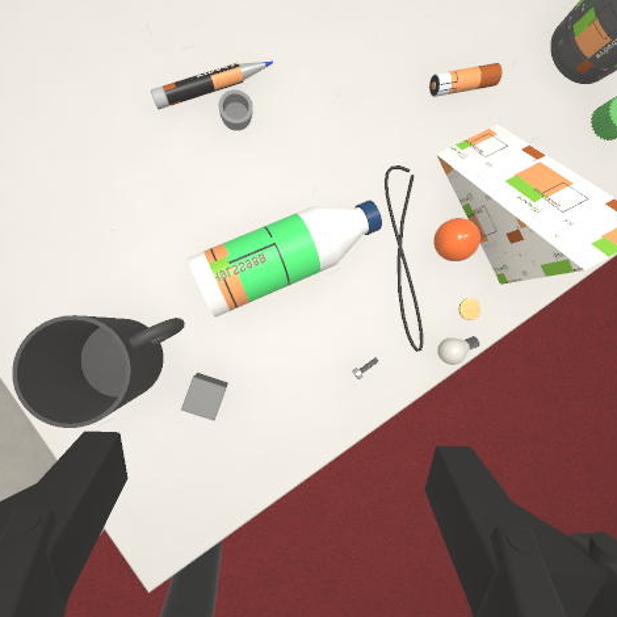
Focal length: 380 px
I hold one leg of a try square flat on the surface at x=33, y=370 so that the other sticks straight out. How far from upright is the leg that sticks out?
About 90°.
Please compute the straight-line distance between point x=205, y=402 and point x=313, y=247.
About 17 cm.
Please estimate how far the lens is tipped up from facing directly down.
About 9°.
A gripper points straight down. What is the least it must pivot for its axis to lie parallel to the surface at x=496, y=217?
About 0°.
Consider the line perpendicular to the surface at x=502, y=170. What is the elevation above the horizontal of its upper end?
About 56°.
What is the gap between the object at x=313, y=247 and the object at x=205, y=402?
About 6 cm.
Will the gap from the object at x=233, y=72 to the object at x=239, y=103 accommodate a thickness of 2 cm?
No.
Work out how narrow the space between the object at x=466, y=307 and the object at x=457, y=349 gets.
About 2 cm.
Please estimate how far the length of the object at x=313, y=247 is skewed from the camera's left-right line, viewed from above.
About 24°.
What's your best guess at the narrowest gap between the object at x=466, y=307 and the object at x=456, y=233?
About 4 cm.
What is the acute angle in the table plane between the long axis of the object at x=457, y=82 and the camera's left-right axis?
About 14°.
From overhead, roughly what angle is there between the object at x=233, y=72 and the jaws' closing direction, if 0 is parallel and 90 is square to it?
About 24°.
